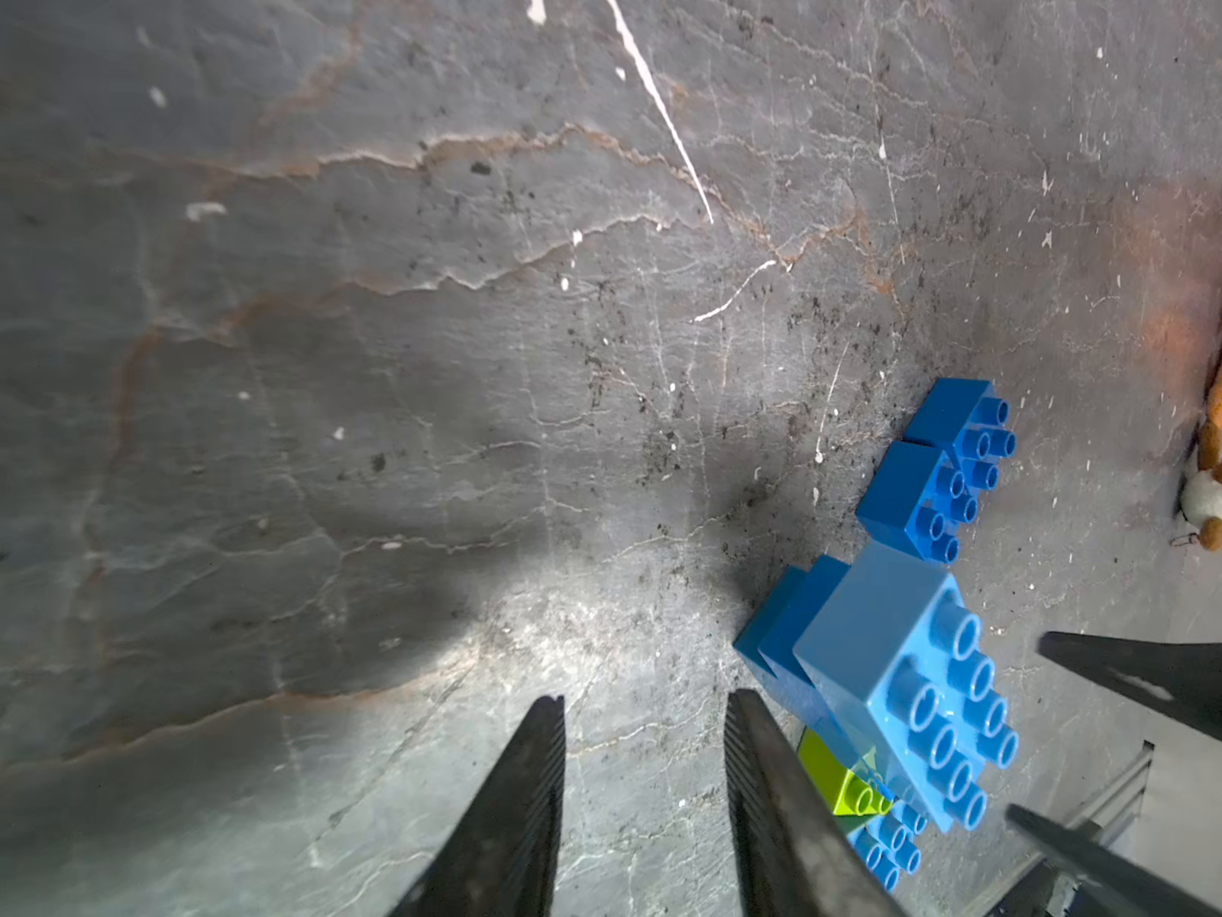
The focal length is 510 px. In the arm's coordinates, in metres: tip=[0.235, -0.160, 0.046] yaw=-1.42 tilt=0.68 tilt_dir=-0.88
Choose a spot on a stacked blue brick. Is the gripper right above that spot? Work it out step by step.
Stacked blue brick: pixel (905, 682)
Spot straight below the gripper: (562, 646)
Error right in the image ≈ 0.048 m
Error up in the image ≈ 0.004 m
Image right, in the arm's axes = (cos(yaw), sin(yaw)) = (cos(-1.42), sin(-1.42)) = (0.150, -0.989)
Image up, in the arm's axes = (-sin(yaw), cos(yaw)) = (0.989, 0.150)
Move = error right · image right + error up · image up = 0.048 · (0.150, -0.989) + 0.004 · (0.989, 0.150) = (0.011, -0.047) m
Target = tip + move = (0.235, -0.160) + (0.011, -0.047) = (0.246, -0.207) m
Distance to move = √(0.011² + (-0.047)²) = 0.048 m
Lined up (within 0.02 m)? 0.048 ≥ 0.02, so no
